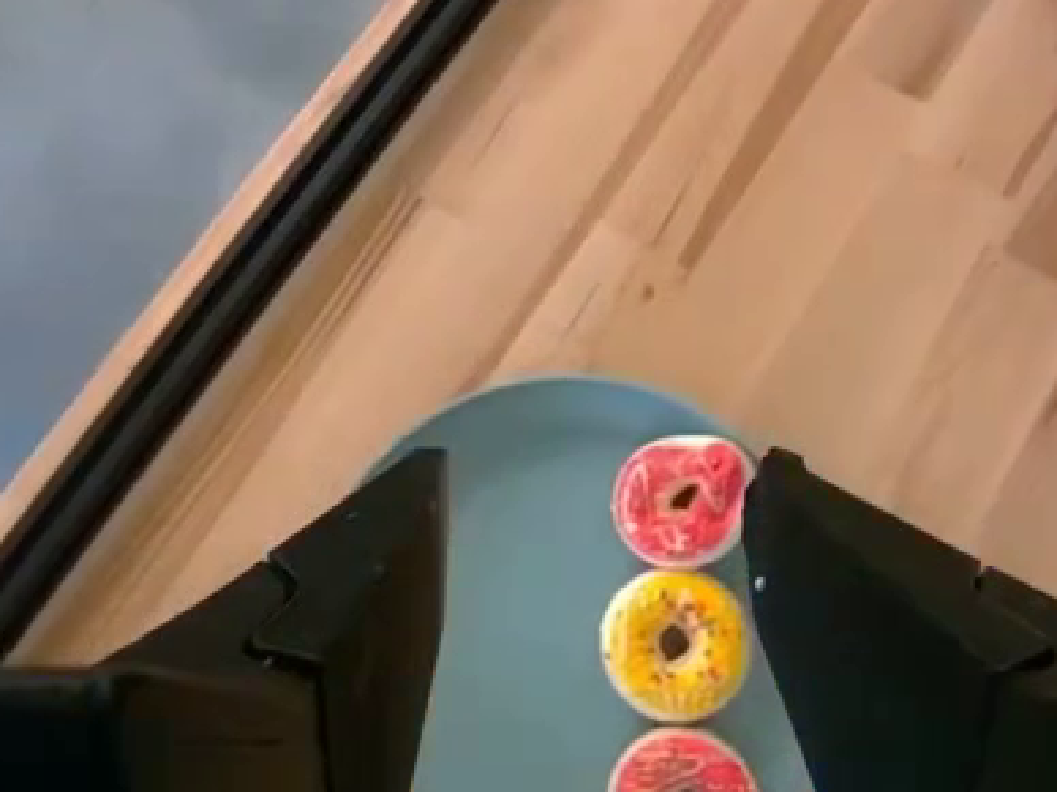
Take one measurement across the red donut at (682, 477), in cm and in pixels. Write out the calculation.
True size ≈ 4.4 cm
Edges: (681, 436), (681, 567)
Size in pixels = 567 - 436 = 131 px
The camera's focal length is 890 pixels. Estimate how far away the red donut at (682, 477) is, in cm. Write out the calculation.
Depth = focal length · true size / size in pixels = 890 · 4.4 / 131 = 29.9 cm
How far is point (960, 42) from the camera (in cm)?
36.4
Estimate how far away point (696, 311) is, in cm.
34.3
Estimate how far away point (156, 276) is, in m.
1.346
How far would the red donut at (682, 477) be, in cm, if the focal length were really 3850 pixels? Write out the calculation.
Depth = focal length · true size / size in pixels = 3850 · 4.4 / 131 = 129.3 cm
